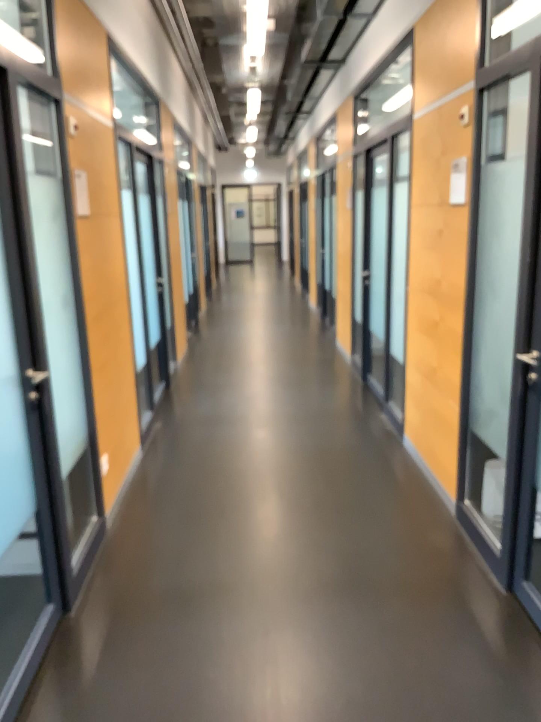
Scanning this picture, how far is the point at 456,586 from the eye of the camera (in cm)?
258

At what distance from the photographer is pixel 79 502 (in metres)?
2.71

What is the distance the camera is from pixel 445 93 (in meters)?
3.14

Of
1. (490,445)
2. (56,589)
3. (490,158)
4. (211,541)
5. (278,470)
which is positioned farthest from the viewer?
(278,470)

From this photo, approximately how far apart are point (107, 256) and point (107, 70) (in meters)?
1.10

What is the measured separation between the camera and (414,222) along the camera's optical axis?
376cm

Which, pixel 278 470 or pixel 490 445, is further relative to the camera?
pixel 278 470

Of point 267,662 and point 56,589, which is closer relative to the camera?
point 267,662

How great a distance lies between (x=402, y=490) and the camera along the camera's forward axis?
11.4ft

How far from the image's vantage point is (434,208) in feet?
10.9

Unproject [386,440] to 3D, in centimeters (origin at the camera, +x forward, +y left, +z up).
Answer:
(425, -81, -60)

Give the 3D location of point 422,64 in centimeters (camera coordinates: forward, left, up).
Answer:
(349, -88, 165)

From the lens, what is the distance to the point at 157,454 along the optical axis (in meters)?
4.10

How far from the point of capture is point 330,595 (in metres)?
2.56

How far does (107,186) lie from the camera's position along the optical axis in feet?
11.3

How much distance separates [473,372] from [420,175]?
4.31 feet

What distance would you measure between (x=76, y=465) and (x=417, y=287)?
224cm

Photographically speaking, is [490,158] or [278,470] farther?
[278,470]

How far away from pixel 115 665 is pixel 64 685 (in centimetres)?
18

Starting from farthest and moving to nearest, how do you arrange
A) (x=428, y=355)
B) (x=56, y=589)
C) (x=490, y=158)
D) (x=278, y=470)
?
(x=278, y=470), (x=428, y=355), (x=490, y=158), (x=56, y=589)

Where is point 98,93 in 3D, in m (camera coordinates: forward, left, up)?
(3.33, 0.93, 1.42)

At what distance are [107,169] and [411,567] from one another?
2.64 metres

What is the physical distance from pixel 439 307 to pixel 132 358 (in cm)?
198
